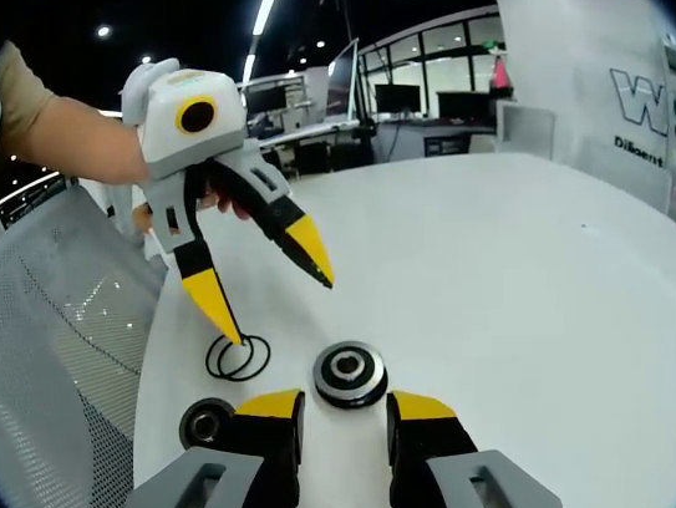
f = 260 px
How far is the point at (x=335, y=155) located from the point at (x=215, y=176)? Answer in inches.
95.5 in.
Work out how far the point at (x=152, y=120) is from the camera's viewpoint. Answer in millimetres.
113 mm.
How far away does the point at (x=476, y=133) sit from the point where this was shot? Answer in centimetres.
157.0 cm.
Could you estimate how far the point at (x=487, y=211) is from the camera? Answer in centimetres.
34.5 cm.
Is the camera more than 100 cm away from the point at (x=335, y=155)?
Yes.
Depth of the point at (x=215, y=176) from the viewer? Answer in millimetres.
180 mm.
